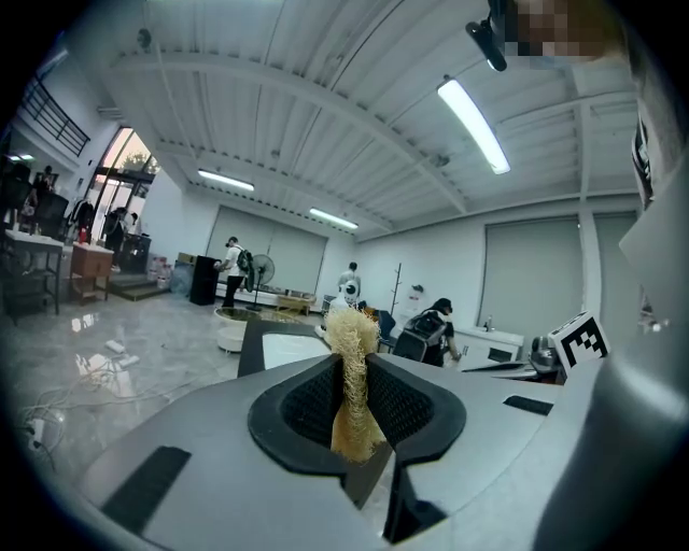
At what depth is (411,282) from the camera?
3434 mm

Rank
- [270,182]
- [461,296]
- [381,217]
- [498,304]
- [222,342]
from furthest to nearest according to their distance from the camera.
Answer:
1. [381,217]
2. [270,182]
3. [461,296]
4. [498,304]
5. [222,342]

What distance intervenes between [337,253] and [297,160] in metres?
3.07

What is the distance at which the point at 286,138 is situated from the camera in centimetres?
186.3

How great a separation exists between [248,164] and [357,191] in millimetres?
2220

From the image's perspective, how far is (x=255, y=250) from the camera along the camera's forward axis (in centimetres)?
411.2

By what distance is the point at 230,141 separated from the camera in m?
1.87

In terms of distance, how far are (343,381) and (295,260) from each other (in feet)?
15.81

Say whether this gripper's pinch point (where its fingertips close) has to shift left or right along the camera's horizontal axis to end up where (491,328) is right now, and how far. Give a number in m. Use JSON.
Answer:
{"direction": "right", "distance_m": 2.130}

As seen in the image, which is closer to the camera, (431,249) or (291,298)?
(431,249)

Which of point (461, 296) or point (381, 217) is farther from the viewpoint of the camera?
point (381, 217)

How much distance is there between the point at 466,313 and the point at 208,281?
5145 mm

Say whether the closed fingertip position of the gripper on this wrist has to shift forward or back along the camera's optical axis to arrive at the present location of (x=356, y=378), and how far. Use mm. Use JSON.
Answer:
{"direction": "back", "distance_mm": 24}

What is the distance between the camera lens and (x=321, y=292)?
493.0 centimetres

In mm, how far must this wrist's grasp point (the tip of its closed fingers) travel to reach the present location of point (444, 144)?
2447

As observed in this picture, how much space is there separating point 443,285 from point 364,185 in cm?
238.9

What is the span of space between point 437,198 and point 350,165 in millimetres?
1678

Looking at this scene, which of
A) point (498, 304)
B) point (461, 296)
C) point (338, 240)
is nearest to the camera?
point (498, 304)

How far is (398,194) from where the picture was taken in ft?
9.32

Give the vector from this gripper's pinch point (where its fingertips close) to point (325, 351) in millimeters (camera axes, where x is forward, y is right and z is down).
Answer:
(602, -124, 306)

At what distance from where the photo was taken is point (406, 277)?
3.58m

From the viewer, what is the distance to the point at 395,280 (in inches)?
149.73

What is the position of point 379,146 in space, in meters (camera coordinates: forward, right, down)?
(1.849, 0.387, -1.715)

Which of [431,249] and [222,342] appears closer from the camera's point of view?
[222,342]

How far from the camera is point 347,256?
5261mm

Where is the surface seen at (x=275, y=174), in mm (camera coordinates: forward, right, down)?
(2728, -1470, -1943)

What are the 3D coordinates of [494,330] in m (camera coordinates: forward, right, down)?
(1.908, 2.163, 0.853)
